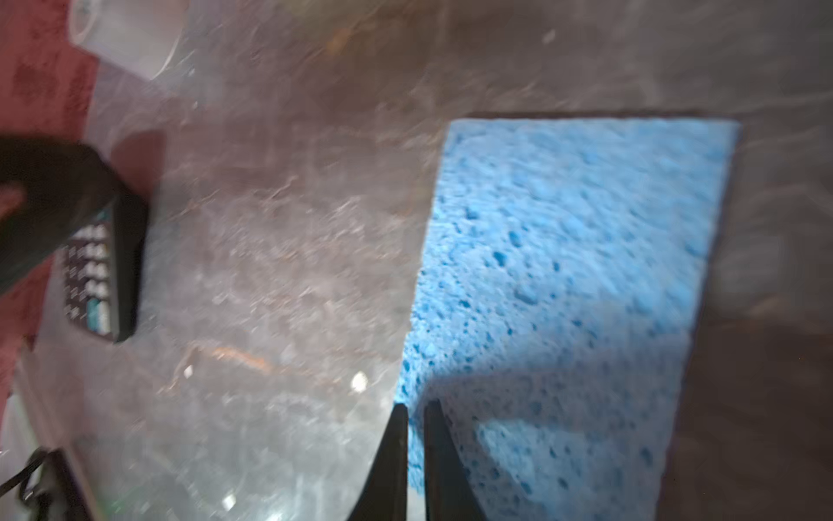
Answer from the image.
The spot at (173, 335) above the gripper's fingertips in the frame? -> yes
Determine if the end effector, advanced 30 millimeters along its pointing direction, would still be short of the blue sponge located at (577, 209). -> no
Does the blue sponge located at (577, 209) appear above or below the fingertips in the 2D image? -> above
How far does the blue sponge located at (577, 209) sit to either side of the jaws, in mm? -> 49 millimeters to the right
